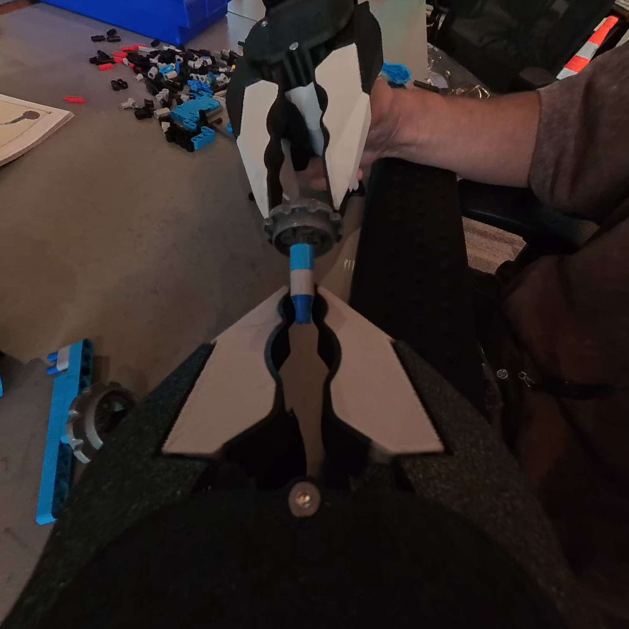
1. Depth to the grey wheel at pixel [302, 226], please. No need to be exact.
13 centimetres
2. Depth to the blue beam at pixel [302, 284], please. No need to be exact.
11 centimetres
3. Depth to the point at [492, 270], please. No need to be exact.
135 centimetres
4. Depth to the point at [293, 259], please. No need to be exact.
12 centimetres
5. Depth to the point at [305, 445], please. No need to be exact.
17 centimetres
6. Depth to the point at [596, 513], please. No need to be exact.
20 centimetres
